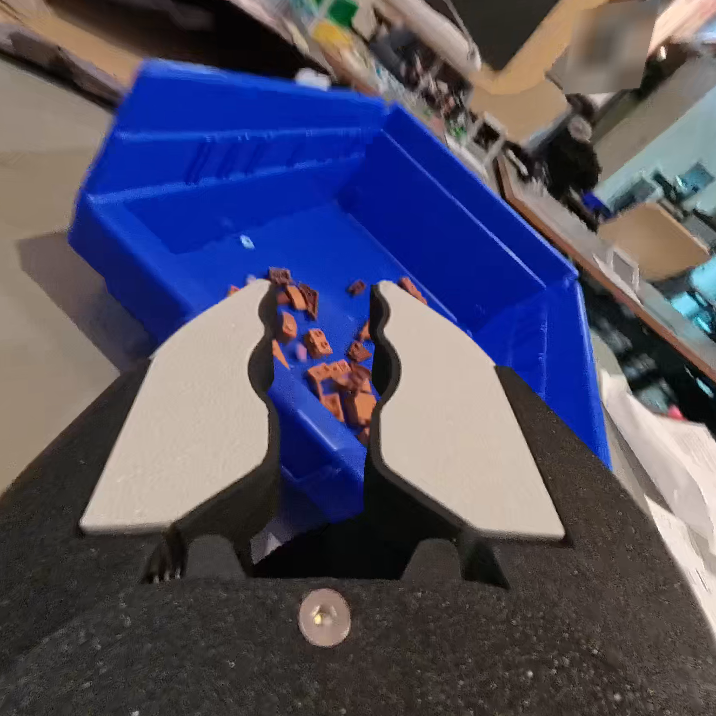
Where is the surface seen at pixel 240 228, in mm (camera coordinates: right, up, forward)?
(-78, 86, 270)

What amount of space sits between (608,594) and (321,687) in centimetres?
3.9

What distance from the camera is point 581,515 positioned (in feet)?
0.234

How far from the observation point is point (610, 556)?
67 mm

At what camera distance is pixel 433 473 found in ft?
0.245

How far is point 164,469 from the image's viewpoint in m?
0.070

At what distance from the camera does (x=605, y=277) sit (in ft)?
5.479

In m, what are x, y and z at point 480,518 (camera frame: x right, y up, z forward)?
(0.017, -0.023, 0.069)

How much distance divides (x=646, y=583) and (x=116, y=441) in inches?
3.21

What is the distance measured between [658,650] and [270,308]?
99 millimetres

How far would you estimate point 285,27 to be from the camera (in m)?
0.377

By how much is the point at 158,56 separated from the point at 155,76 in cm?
30.0

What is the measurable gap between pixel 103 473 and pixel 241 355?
0.115 ft

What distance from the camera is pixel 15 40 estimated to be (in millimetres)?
226

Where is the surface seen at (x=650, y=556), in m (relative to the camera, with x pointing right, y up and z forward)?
(0.040, -0.027, 0.068)

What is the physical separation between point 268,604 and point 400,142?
38.2cm

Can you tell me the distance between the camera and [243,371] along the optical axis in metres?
0.090

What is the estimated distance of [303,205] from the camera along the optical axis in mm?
336
